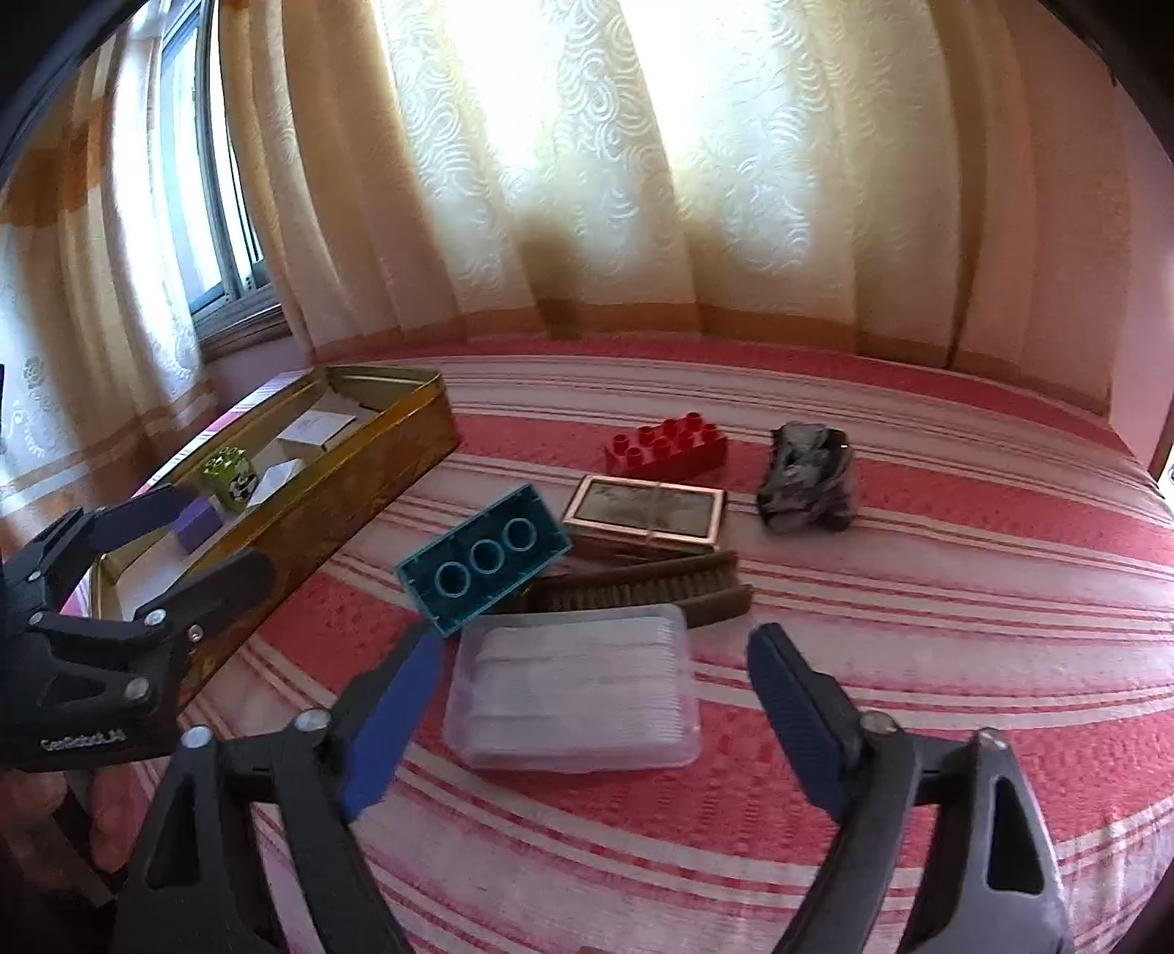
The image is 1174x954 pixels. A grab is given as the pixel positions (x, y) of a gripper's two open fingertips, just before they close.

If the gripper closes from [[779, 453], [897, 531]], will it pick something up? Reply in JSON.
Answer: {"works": false, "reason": "slips"}

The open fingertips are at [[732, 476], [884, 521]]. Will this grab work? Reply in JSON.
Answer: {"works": true}

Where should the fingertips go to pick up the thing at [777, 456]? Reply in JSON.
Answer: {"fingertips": [[745, 473], [875, 501]]}

